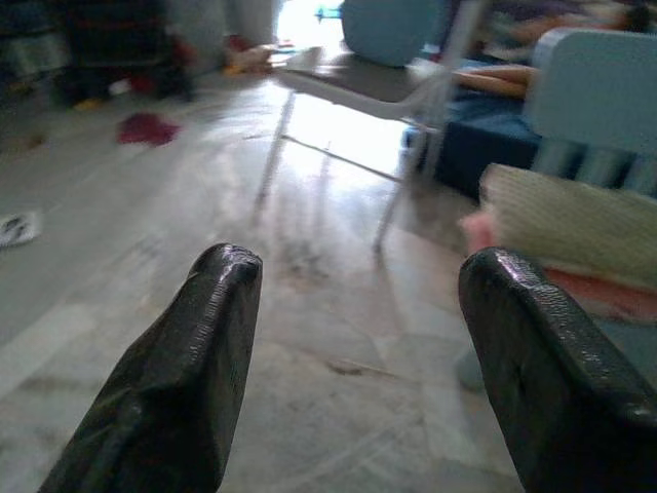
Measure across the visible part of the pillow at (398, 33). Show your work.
Real span ~ 22.1 cm
Endpoints: (344, 33), (430, 33)
Apparent span = 430 - 344 = 86 px
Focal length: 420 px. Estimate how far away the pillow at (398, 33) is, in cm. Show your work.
Distance = focal length * real span / apparent span = 420 * 22.1 / 86 = 107.9 cm
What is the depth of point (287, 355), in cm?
93.6
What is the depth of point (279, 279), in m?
1.09
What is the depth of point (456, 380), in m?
0.93
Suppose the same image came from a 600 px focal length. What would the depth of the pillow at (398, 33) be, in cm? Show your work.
Distance = focal length * real span / apparent span = 600 * 22.1 / 86 = 154.2 cm
